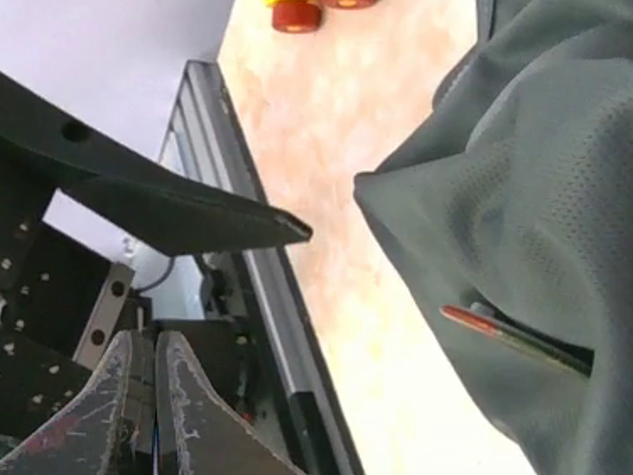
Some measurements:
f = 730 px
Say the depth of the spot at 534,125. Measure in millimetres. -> 150
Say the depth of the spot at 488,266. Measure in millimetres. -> 171
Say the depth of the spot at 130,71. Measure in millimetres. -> 659
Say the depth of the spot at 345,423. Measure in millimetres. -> 407
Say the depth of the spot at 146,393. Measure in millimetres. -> 104
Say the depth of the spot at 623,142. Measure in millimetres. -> 138
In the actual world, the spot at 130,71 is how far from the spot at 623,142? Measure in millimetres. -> 584
